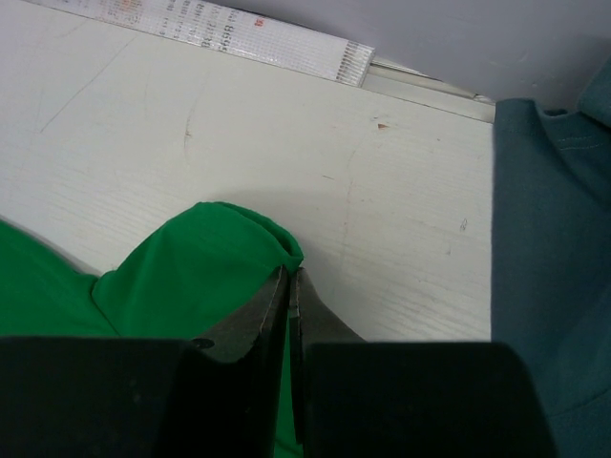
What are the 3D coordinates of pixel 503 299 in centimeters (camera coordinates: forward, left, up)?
(21.3, -11.3, -3.7)

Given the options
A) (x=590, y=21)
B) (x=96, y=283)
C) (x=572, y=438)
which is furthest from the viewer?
(x=96, y=283)

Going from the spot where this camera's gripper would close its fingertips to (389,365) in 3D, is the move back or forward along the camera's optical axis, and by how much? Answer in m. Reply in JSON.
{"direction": "back", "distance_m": 0.116}

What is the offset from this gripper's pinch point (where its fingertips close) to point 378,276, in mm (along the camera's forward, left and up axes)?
(78, -51, -9)

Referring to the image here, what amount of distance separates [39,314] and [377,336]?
0.731 ft

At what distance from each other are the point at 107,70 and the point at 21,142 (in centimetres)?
8.6

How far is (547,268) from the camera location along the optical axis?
0.21 metres

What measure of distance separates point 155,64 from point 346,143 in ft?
0.52

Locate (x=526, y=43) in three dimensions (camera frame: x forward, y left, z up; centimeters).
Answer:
(20.8, -12.4, 10.7)

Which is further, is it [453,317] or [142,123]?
[142,123]

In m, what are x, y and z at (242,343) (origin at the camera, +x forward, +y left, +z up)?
(0.076, 0.013, -0.022)

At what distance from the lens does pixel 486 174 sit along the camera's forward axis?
22.9 centimetres

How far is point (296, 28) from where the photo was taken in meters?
0.28

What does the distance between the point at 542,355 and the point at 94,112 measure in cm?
33.4

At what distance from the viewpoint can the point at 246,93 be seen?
0.26 m

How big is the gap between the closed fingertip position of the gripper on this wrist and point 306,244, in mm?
89

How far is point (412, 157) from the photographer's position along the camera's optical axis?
237 mm

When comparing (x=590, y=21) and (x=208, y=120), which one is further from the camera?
(x=208, y=120)

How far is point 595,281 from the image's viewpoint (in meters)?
0.20

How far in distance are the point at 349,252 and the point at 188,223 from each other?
0.10m

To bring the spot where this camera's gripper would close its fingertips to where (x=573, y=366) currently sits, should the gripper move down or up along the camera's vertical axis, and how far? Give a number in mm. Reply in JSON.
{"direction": "down", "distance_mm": 45}

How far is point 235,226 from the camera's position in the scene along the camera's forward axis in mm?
196

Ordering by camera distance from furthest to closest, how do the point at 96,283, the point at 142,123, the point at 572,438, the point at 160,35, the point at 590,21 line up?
the point at 160,35, the point at 142,123, the point at 96,283, the point at 590,21, the point at 572,438

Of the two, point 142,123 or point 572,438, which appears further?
point 142,123

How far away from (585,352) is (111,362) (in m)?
0.20

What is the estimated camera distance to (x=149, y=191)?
0.26 m

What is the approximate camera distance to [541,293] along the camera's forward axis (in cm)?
20.6
